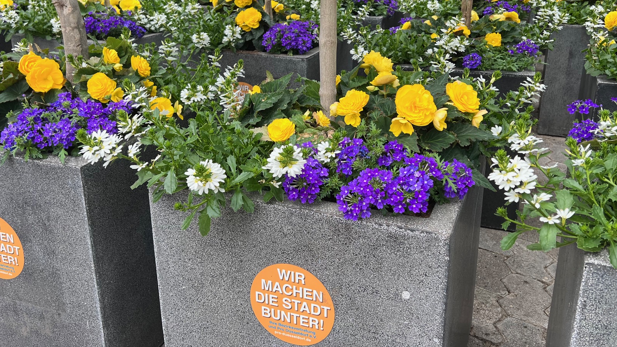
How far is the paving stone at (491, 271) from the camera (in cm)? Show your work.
Endpoints: (492, 252), (492, 292)
True size: about 18.8 cm
Apparent size = 292 - 252 = 40 px
Focal length: about 550 px
Distance = focal length * true size / apparent size = 550 * 18.8 / 40 = 258.5 cm
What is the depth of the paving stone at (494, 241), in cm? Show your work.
Endpoints: (478, 247), (512, 252)
True size: about 17.1 cm
Apparent size = sqrt((512 - 478)^2 + (252 - 247)^2) = 34 px
Distance = focal length * true size / apparent size = 550 * 17.1 / 34 = 276.6 cm
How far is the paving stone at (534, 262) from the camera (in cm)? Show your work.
Endpoints: (505, 260), (556, 267)
True size: about 24.2 cm
Apparent size = sqrt((556 - 505)^2 + (267 - 260)^2) = 51 px
Distance = focal length * true size / apparent size = 550 * 24.2 / 51 = 261.0 cm
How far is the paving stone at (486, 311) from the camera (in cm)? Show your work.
Endpoints: (490, 292), (486, 339)
True size: about 19.5 cm
Apparent size = sqrt((490 - 486)^2 + (339 - 292)^2) = 47 px
Distance = focal length * true size / apparent size = 550 * 19.5 / 47 = 228.2 cm
